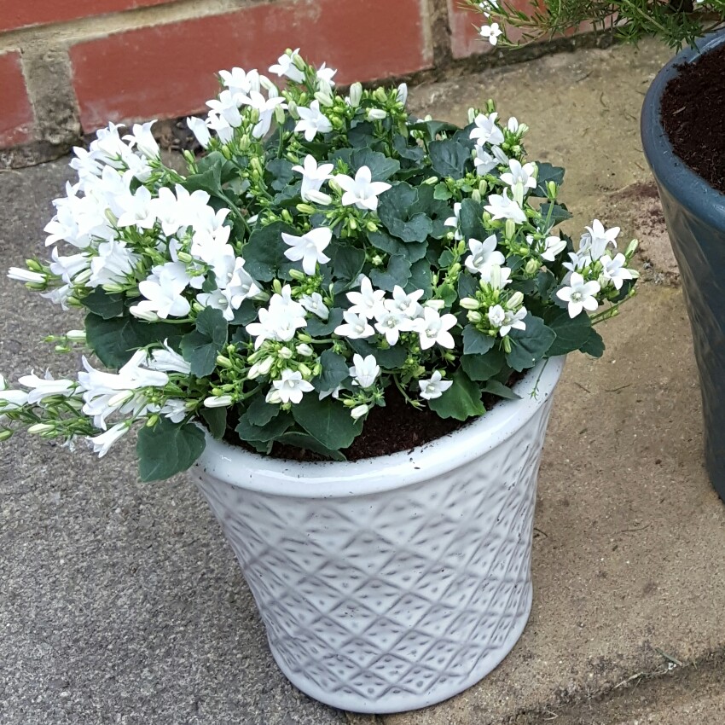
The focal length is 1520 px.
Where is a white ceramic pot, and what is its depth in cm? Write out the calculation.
Pixel: (391, 555)
Edge pixels: (260, 609), (534, 496)
Apparent size = √((534 - 260)² + (609 - 496)²) = 296 px
Real size ≈ 17.4 cm
Depth = focal length · real size / apparent size = 1520 · 17.4 / 296 = 89.4 cm
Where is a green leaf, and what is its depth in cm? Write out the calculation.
Pixel: (124, 337)
Edge pixels: (87, 340), (182, 328)
Apparent size = √((182 - 87)² + (340 - 328)²) = 96 px
Real size ≈ 5.4 cm
Depth = focal length · real size / apparent size = 1520 · 5.4 / 96 = 85.5 cm
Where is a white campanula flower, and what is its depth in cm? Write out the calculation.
Pixel: (278, 319)
Edge pixels: (254, 341), (298, 302)
Apparent size = √((298 - 254)² + (341 - 302)²) = 59 px
Real size ≈ 3.0 cm
Depth = focal length · real size / apparent size = 1520 · 3.0 / 59 = 77.3 cm
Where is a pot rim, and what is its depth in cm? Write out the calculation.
Pixel: (382, 466)
Edge pixels: (198, 473), (551, 394)
Apparent size = √((551 - 198)² + (473 - 394)²) = 362 px
Real size ≈ 19.8 cm
Depth = focal length · real size / apparent size = 1520 · 19.8 / 362 = 83.1 cm
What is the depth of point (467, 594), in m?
0.930
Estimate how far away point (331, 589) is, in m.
0.891
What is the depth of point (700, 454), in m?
1.133
